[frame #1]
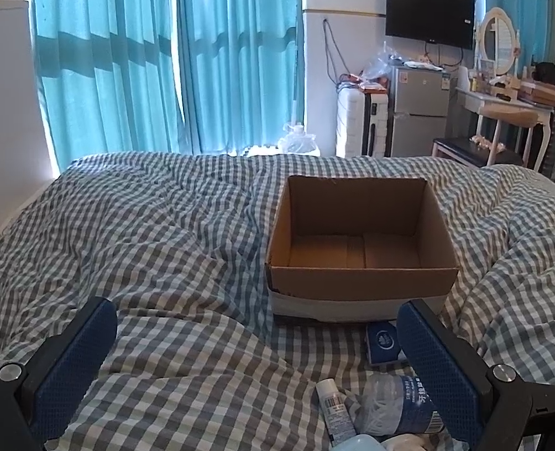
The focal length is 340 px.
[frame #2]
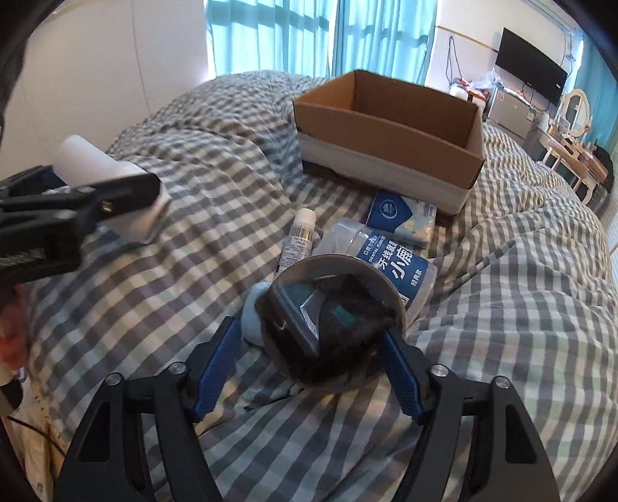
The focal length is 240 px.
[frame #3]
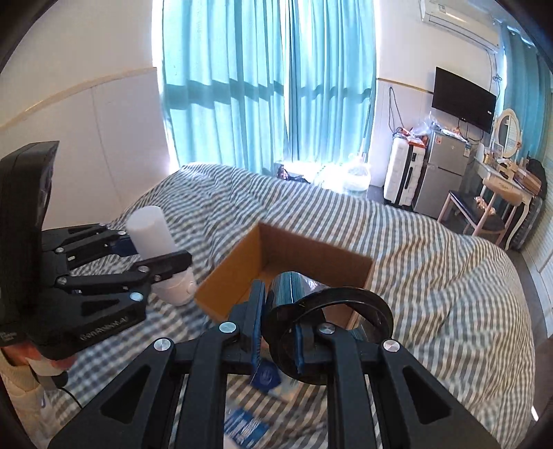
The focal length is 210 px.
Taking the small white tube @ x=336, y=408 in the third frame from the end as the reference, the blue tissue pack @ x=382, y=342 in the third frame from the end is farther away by eight centimetres.
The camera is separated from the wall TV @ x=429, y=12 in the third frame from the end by one hundred eighty-nine centimetres.
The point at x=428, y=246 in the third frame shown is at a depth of forty-four centimetres.
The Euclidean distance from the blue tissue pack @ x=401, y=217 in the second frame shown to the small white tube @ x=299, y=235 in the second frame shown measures twelve centimetres.
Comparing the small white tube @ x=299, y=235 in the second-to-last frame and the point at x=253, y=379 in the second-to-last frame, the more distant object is the small white tube @ x=299, y=235 in the second-to-last frame.
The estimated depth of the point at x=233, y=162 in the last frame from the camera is one hundred fifty-one centimetres.
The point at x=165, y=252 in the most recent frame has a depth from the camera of fifteen centimetres.
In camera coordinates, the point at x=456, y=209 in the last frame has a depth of one hundred seventy-one centimetres.
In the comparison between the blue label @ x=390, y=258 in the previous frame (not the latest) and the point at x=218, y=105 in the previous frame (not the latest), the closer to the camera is the blue label @ x=390, y=258 in the previous frame (not the latest).
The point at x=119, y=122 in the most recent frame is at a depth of fifty-nine centimetres.
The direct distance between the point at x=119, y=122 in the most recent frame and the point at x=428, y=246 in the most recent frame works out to one hundred twelve centimetres.
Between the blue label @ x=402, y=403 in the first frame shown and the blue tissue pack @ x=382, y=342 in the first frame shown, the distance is eleven centimetres.
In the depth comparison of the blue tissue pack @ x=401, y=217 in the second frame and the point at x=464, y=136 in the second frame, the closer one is the blue tissue pack @ x=401, y=217 in the second frame.
